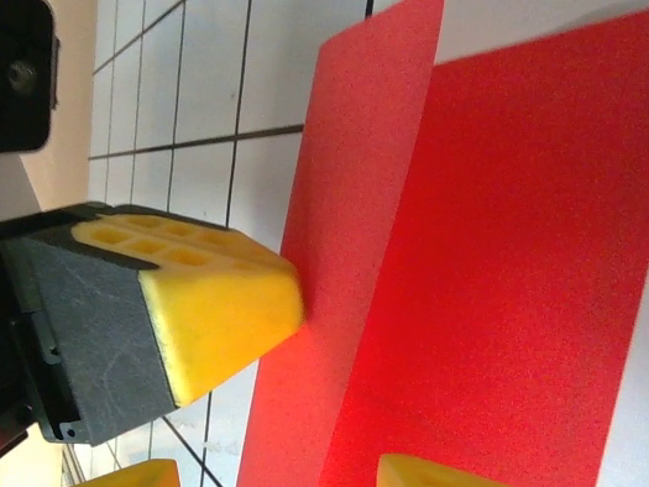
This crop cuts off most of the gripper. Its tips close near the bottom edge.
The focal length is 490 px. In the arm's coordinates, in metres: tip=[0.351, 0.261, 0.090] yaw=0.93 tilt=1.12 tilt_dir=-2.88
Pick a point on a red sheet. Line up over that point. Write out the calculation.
Red sheet: pixel (486, 371)
Going straight down, the gripper lands at: (514, 442)
Offset right in the picture: about -0.007 m
Offset up in the picture: about 0.020 m
Picture right, in the arm's axes = (cos(yaw), sin(yaw)) = (cos(0.93), sin(0.93)) = (0.598, 0.802)
Picture up, in the arm's axes = (-sin(yaw), cos(yaw)) = (-0.802, 0.598)
Move = offset right * picture right + offset up * picture up = -0.007 * (0.598, 0.802) + 0.020 * (-0.802, 0.598) = (-0.020, 0.006) m
Target = tip + move = (0.351, 0.261) + (-0.020, 0.006) = (0.331, 0.267) m
Distance to move = sqrt((-0.020)^2 + 0.006^2) = 0.021 m
Lined up before moving (within 0.02 m)? 0.021 >= 0.02, so no
